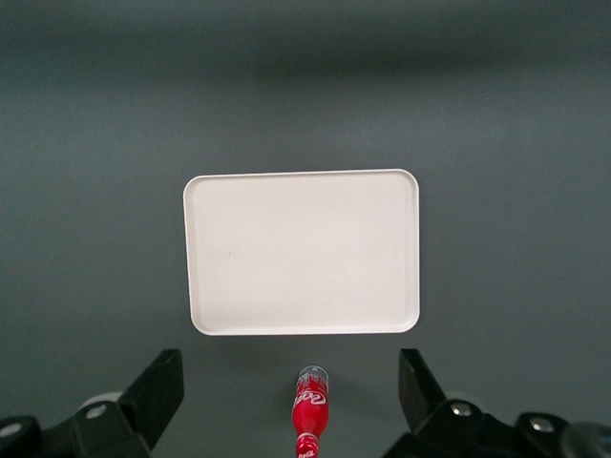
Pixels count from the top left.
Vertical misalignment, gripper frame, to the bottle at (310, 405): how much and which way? down by 0.237 m
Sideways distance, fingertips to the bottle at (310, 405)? right by 0.009 m
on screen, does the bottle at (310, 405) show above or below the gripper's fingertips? below
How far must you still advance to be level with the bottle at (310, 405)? 0.329 m
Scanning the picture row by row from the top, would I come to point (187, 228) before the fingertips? yes
